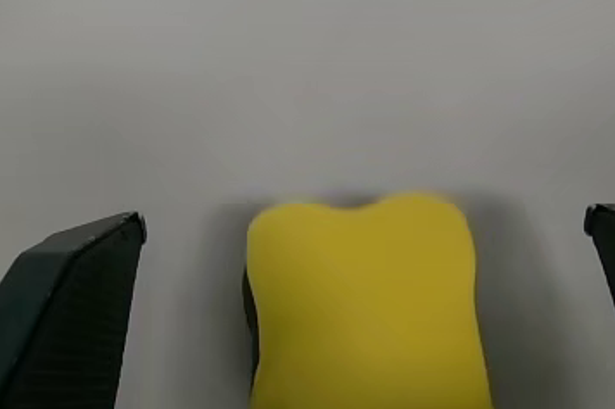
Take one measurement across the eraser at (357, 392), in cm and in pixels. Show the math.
Actual span ≈ 3.4 cm
Opposite edges: (251, 393), (490, 391)
Apparent span = √((490 - 251)² + (393 - 391)²) = 239 px
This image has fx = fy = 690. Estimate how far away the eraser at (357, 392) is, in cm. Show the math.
Distance = focal length · actual span / apparent span = 690 · 3.4 / 239 = 9.8 cm
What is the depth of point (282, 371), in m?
0.098
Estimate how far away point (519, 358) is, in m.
0.112
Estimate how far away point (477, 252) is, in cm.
12.0
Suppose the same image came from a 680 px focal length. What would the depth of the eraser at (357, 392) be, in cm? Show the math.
Distance = focal length · actual span / apparent span = 680 · 3.4 / 239 = 9.7 cm
